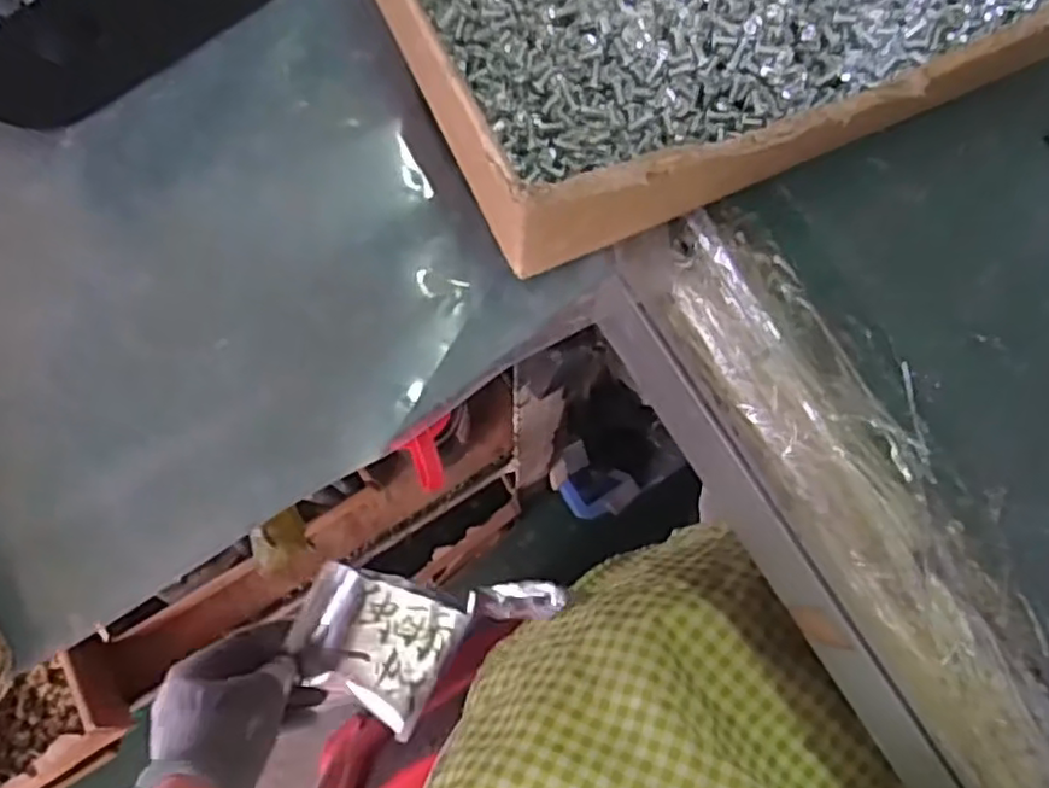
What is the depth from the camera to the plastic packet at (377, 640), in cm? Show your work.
Edges: (301, 604), (439, 678)
Physical size across the line of sight ≈ 9.3 cm
Size in pixels = √((439 - 301)² + (678 - 604)²) = 157 px
Focal length ≈ 800 px
Distance = focal length × physical size / size in pixels = 800 × 9.3 / 157 = 47.4 cm
